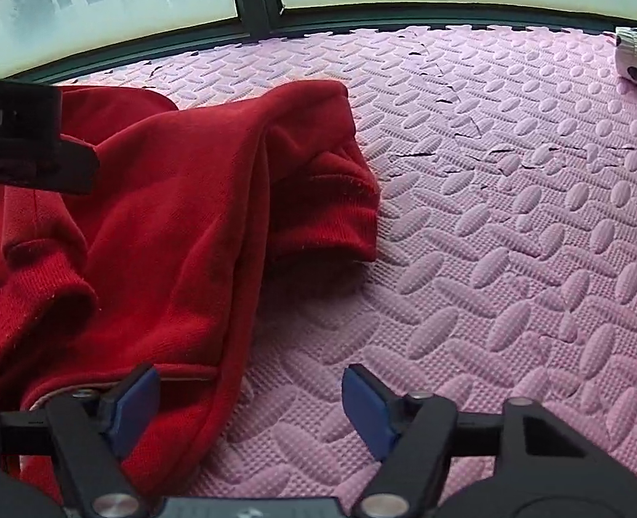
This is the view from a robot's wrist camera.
### Estimate the distance from the camera to the surface at (x=432, y=255).
Around 23.6 cm.

### Any ribbed cuff in view? (yes/no)
Yes.

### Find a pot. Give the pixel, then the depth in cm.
I'd need a view that shows the pot, and this one doesn't.

### Tell me the distance from the camera to the surface at (x=602, y=228).
23.6 cm, roughly.

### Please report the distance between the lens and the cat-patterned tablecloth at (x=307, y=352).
I don't see the cat-patterned tablecloth anywhere in the frame.

